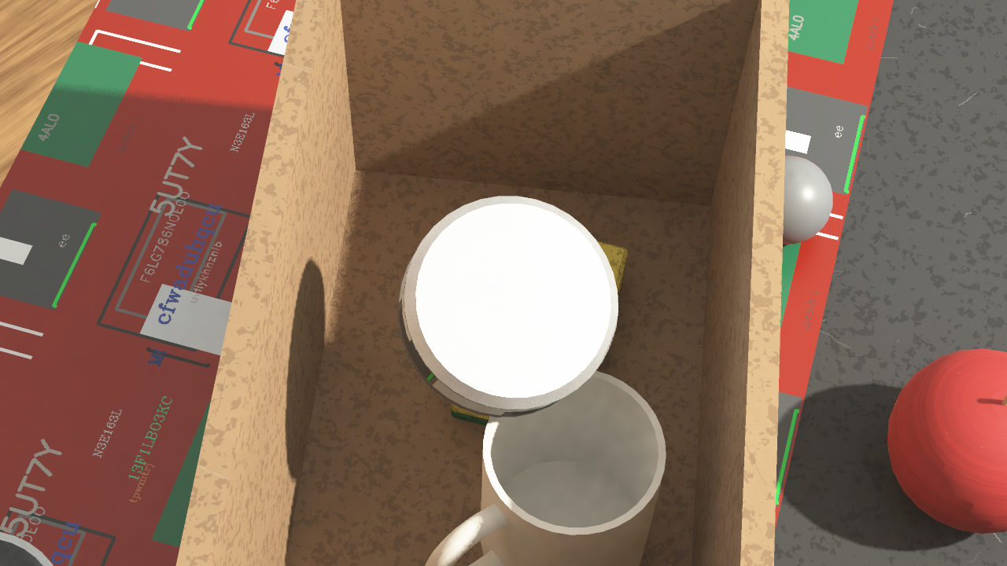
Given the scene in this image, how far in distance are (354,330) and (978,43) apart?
1.211 feet

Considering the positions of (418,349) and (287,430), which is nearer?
(418,349)

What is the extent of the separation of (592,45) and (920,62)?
23.6 centimetres

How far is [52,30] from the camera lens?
2.035m

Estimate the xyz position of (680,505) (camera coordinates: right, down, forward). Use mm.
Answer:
(80, 100, 772)

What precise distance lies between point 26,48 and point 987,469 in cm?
155.1

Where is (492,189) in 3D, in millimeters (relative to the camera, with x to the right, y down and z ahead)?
(-6, -47, 855)

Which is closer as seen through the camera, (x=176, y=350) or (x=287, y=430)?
(x=287, y=430)

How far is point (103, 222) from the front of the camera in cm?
84.3

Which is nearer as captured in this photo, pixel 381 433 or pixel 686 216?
pixel 381 433

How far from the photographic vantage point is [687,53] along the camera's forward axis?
0.751m

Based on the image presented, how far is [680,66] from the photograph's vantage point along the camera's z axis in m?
0.760

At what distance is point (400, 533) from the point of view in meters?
0.763

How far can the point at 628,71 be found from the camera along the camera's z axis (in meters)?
0.767

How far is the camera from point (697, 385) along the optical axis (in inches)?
31.61

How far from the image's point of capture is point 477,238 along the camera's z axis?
67.1 centimetres

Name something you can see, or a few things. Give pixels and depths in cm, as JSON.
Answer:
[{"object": "can", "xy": [507, 306], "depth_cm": 66.7}]

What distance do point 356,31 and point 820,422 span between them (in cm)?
27.8
